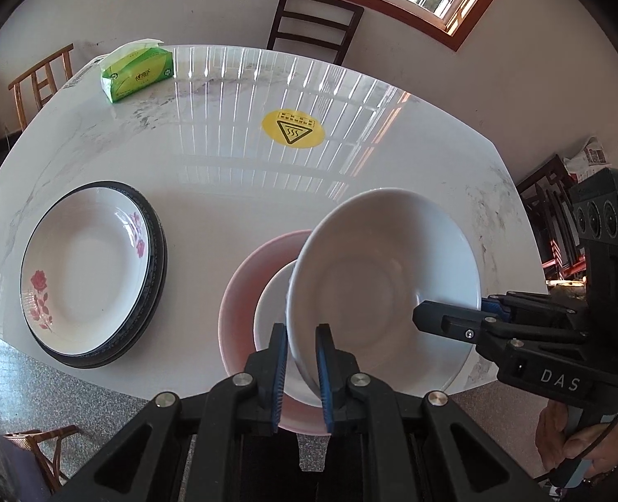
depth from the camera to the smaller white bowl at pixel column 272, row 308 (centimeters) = 16
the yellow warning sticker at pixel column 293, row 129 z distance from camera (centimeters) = 36
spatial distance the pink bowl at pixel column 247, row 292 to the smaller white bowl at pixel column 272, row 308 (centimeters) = 2
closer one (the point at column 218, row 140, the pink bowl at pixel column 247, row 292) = pink bowl at pixel column 247, row 292
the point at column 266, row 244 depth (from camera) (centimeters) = 18
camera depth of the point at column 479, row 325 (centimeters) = 10
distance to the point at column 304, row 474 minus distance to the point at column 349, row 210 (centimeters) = 17
